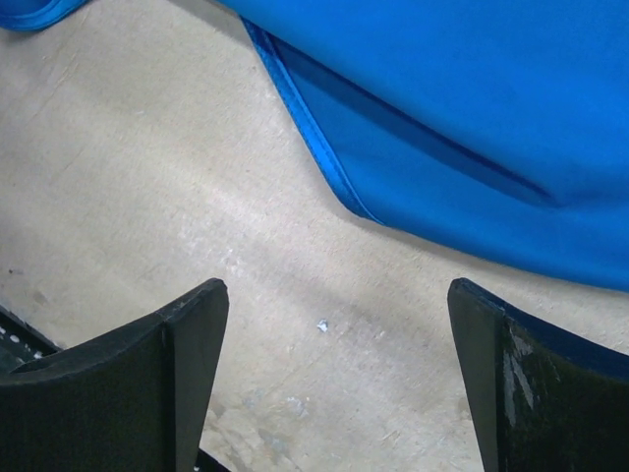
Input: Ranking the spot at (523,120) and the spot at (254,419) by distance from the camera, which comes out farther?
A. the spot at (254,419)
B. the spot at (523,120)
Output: A.
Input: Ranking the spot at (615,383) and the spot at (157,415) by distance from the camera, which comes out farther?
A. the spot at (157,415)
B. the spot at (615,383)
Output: A.
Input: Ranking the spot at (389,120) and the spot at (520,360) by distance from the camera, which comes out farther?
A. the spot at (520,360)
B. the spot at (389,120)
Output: B.
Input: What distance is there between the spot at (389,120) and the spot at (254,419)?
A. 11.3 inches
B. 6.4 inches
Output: B.
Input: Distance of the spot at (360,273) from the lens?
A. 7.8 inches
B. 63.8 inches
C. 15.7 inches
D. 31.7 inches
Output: A.
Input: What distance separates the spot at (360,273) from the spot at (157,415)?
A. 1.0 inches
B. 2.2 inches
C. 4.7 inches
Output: C.
